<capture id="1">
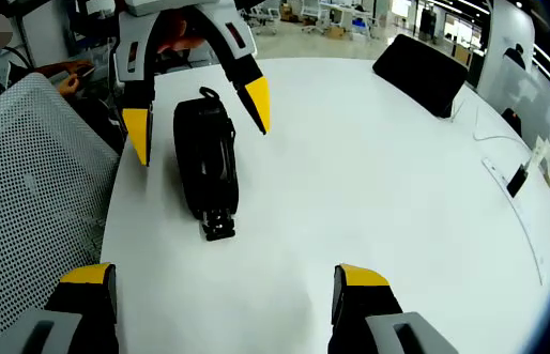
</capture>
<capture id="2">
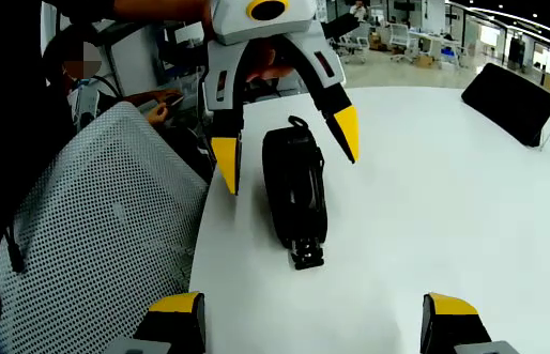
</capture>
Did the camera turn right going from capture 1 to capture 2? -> No
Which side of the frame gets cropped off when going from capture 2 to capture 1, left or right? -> Left
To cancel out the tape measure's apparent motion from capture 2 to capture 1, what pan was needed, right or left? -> Left
